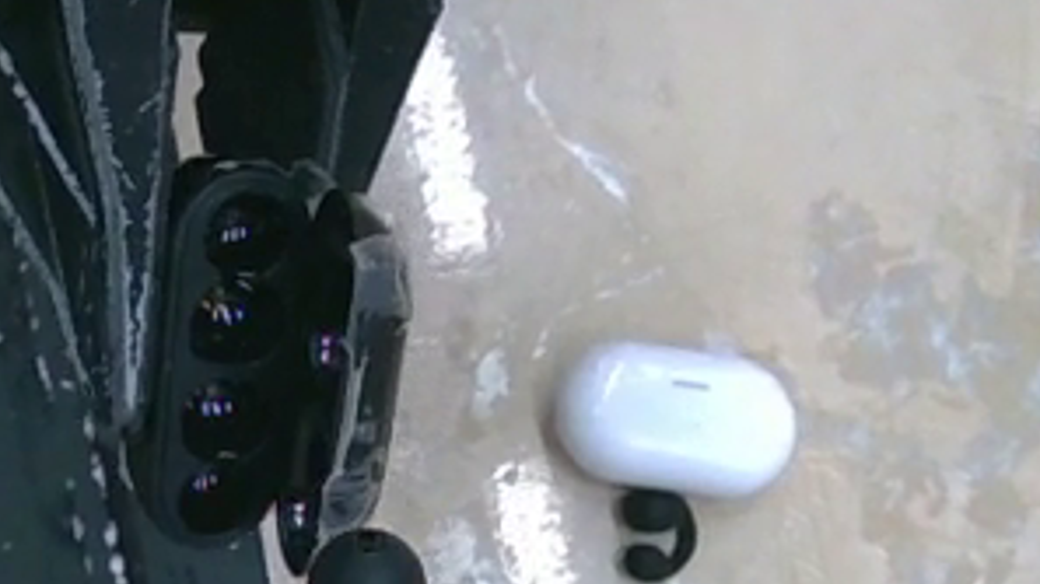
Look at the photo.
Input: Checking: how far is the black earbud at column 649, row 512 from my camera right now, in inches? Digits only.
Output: 15.2
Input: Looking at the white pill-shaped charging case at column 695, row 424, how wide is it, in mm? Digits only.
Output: 38
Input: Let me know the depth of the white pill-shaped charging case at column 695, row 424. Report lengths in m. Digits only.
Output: 0.374
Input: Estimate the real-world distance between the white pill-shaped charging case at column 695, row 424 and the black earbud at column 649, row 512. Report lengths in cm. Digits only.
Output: 2.8
